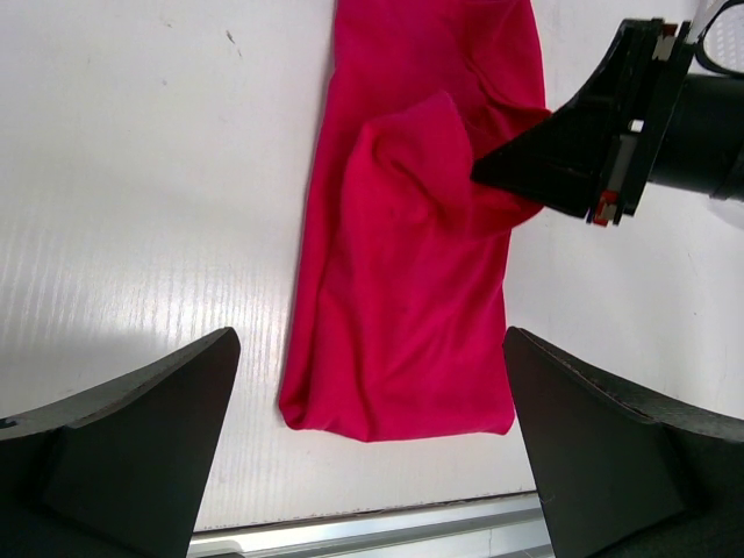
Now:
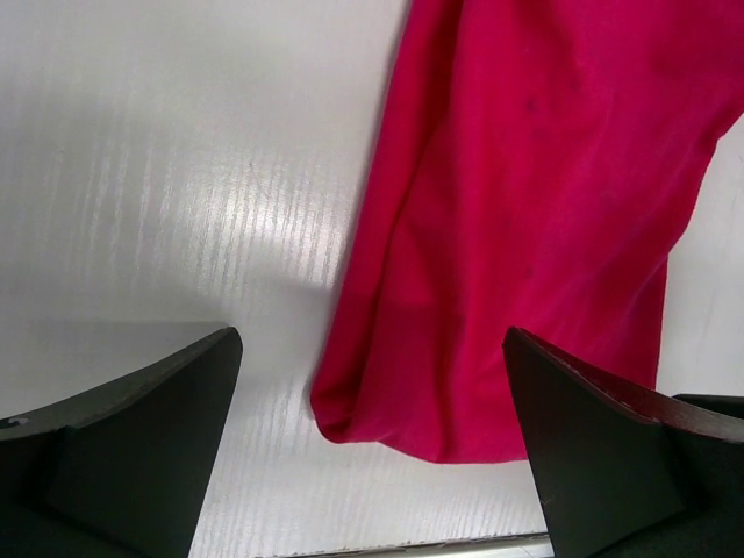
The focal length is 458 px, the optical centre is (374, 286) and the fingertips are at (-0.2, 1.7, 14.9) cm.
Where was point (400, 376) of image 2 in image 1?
[333, 382]
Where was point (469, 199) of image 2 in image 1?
[361, 270]
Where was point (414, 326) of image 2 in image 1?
[338, 349]
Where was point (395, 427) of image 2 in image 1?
[335, 417]
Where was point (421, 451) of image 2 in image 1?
[355, 434]
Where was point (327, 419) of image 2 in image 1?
[290, 414]
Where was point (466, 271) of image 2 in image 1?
[365, 312]
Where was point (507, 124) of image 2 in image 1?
[378, 226]
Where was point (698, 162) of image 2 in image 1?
[504, 232]
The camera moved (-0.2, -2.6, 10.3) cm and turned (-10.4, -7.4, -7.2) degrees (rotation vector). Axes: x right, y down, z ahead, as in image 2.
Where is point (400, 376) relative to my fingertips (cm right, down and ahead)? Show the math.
Match in image 1: (333, 382)
Lens distortion: small
Without the rotation = (333, 382) rotated by (10.4, 7.4, 7.2) degrees = (386, 295)
Disparity in y = 295 - 376 = -81 px
Pixels from centre = 295 - 286 = 9 px
Depth = (focal length * move down - pixels from centre * move ahead) / disparity = (458 * (-2.6) - 9 * 10.3) / (-81) = (-1190.8 - 92.7) / (-81) = -1283.5 / (-81) = 15.8 cm
Right of the camera = (x - centre x) * depth / focal length = (400 - 374) * 15.8 / 458 = 0.9 cm
Down from the camera = (y - centre y) * depth / focal length = (376 - 286) * 15.8 / 458 = 3.1 cm
From the fingertips = (right, down, depth) - fingertips = (0.9, 3.1, 15.8) - (-0.2, 1.7, 14.9) = (1.1, 1.4, 0.9) cm
If I closed now, would that point be between the fingertips? maybe
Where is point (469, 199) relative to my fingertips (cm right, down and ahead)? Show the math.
Match in image 1: (361, 270)
Lens distortion: small
Without the rotation = (361, 270) rotated by (10.4, 7.4, 7.2) degrees = (428, 187)
Disparity in x = 428 - 469 = -41 px
Pixels from centre = 428 - 374 = 54 px
Depth = (focal length * move right - pixels from centre * move ahead) / disparity = (458 * (-0.2) - 54 * 10.3) / (-41) = (-91.6 - 556.2) / (-41) = -647.8 / (-41) = 15.8 cm
Right of the camera = (x - centre x) * depth / focal length = (469 - 374) * 15.8 / 458 = 3.3 cm
Down from the camera = (y - centre y) * depth / focal length = (199 - 286) * 15.8 / 458 = -3.0 cm
From the fingertips = (right, down, depth) - fingertips = (3.3, -3.0, 15.8) - (-0.2, 1.7, 14.9) = (3.5, -4.7, 0.9) cm
If I closed now, would that point be between the fingertips? no
